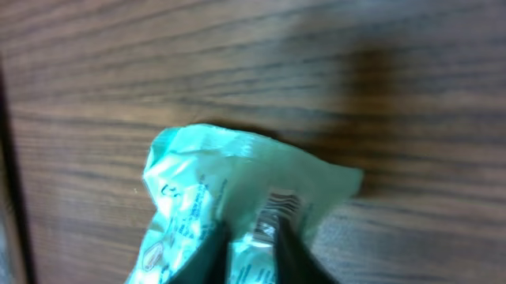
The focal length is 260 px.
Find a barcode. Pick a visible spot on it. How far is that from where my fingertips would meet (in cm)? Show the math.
Where the fingertips would meet: at (250, 234), depth: about 9.5 cm
Barcode: at (281, 207), depth: about 9.1 cm
Ahead = object depth - fingertip depth = 9.1 - 9.5 = -0.4 cm
Right of the fingertips: about 1.1 cm
Down from the fingertips: about -1.1 cm
Distance = sqrt(ahead^2 + right^2 + down^2) = sqrt((-0.4)^2 + 1.1^2 + (-1.1)^2) = 1.6 cm
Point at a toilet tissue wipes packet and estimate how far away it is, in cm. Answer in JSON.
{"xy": [225, 174], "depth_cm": 9.1}
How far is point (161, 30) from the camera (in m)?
0.10
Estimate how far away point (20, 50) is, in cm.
12.7
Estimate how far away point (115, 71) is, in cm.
11.5
